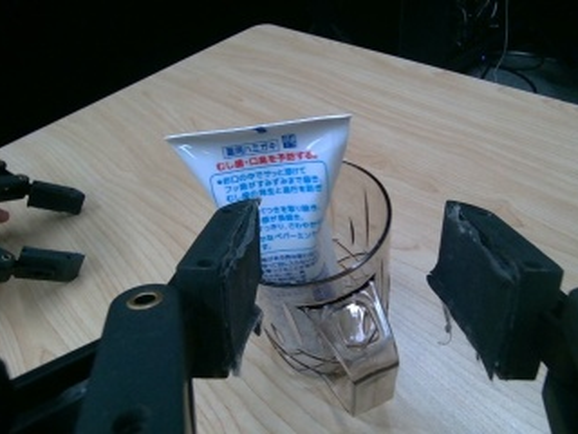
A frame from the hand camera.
| pixel of the white toothpaste tube | (275, 194) |
| larger camera distance the point at (138, 239) or the point at (56, 138) | point at (56, 138) |
| can see the mug handle | yes |
| the point at (141, 138) depth estimate (cm) | 44.0 |
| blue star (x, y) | not visible |
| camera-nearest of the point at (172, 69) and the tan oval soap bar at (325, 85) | not in the image |
